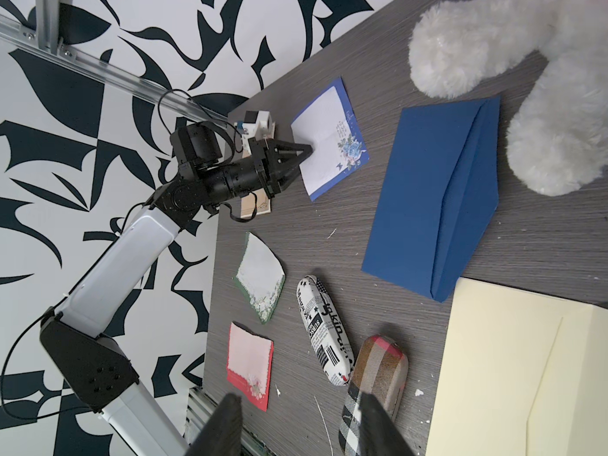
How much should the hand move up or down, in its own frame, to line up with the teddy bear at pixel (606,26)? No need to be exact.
12 cm up.

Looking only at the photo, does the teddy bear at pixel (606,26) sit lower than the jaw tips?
No.

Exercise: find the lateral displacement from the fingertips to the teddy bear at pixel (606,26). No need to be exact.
21 cm right.

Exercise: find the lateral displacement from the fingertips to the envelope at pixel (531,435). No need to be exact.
20 cm right.

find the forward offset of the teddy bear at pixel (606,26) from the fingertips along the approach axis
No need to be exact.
19 cm.

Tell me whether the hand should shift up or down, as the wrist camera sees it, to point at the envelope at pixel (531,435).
Down.

